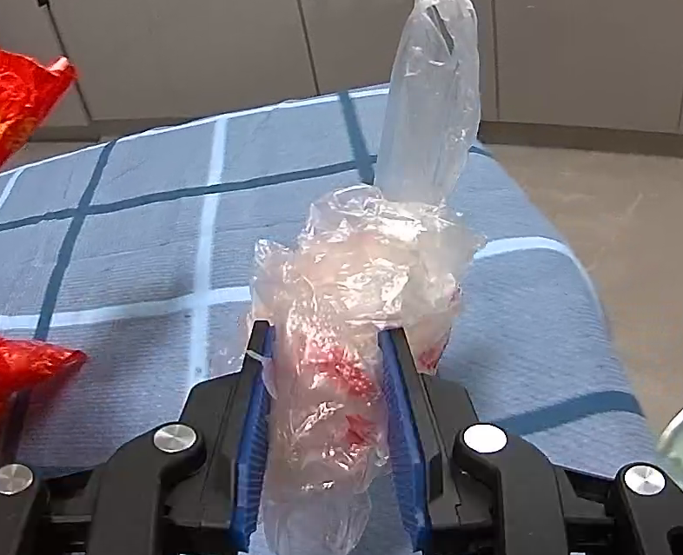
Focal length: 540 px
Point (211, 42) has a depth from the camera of 1217 mm.
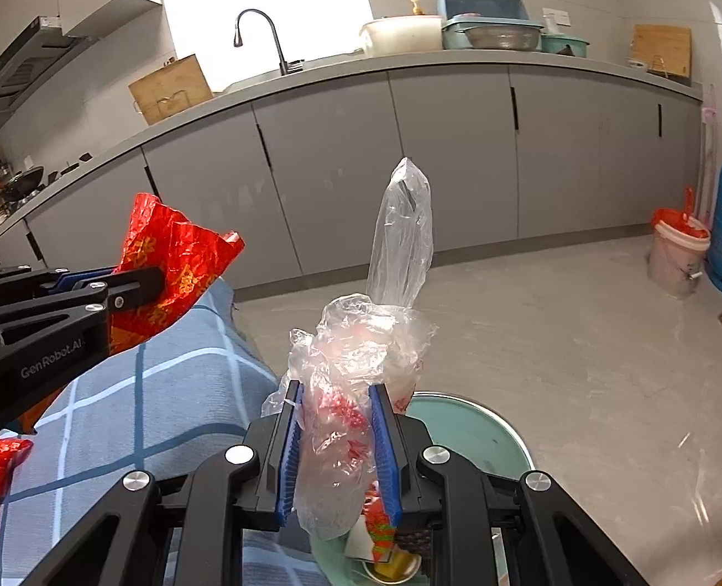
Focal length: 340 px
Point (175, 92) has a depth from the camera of 1151 mm.
